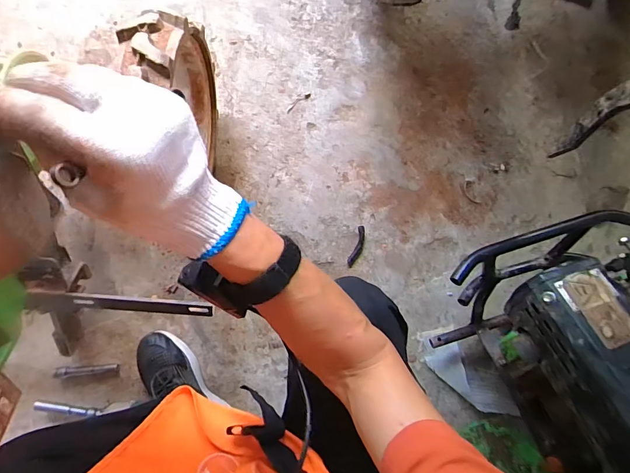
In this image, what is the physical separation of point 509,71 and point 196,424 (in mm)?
1056

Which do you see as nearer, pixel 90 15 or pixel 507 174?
pixel 90 15

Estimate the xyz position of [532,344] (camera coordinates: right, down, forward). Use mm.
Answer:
(260, 129, 455)

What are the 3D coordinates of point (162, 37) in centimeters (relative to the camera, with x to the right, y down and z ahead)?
(-20.8, -27.1, 51.9)

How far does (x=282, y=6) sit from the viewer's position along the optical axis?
0.861 metres

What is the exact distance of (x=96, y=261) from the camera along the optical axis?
0.831m

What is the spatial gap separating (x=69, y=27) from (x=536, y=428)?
1.211 metres

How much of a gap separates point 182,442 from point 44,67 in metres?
0.510

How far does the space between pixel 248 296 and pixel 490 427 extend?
62.8 centimetres

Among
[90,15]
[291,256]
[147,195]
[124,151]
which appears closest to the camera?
[124,151]

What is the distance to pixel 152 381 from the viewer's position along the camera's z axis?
805 mm

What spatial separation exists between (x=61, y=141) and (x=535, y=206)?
3.594 feet

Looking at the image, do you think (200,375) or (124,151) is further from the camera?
(200,375)

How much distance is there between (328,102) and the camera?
90.0cm

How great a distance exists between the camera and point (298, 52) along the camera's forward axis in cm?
88.1

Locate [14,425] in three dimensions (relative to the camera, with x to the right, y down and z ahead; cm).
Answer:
(-65.6, 41.2, 82.9)

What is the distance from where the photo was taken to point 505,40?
0.946 m

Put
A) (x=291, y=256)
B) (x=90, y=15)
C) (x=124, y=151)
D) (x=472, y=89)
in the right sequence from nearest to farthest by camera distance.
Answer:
1. (x=124, y=151)
2. (x=291, y=256)
3. (x=90, y=15)
4. (x=472, y=89)

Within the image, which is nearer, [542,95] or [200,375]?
[200,375]

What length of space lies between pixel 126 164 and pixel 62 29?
2.703 feet

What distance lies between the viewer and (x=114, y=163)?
216mm

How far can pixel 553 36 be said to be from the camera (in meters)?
0.978

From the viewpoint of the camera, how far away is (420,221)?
3.173 feet
